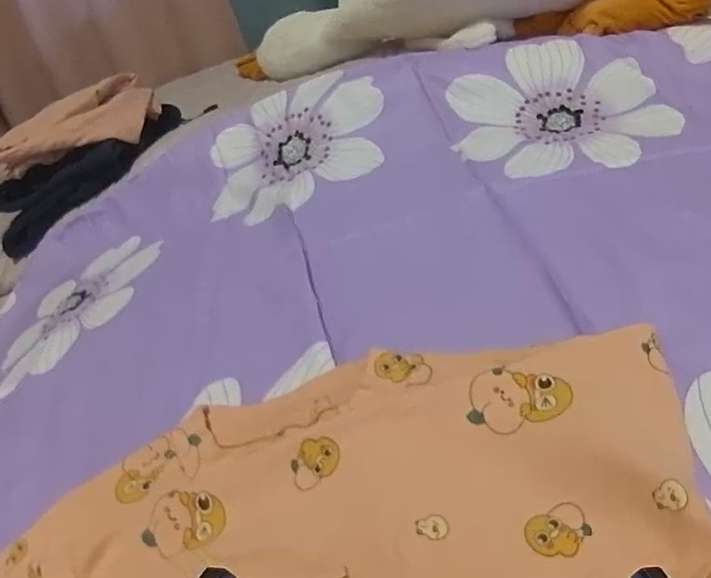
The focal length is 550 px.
What's the depth to the point at [596, 528], in cm? Return JSON.
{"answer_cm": 17.5}
What is the distance between the camera and the point at [703, 162], in cm? Return JSON.
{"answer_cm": 38.4}
Quick one: the purple flowered bedspread @ [617, 237] nearer the lens than the point at [312, 497]? Return JSON.
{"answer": false}
Does the camera see the point at [534, 70] from a shorter distance than the point at [642, 201]? Return JSON.
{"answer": false}
Report the depth value at the point at [29, 101]. (in cm) Return JSON.
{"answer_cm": 140.9}
How far away does the point at [476, 528] sit from the point where this was shot, in cm? Return JSON.
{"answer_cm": 19.6}
What distance is there between the point at [534, 70] and the purple flowered bedspread @ [617, 237], in cm? Return JSON.
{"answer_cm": 31.6}
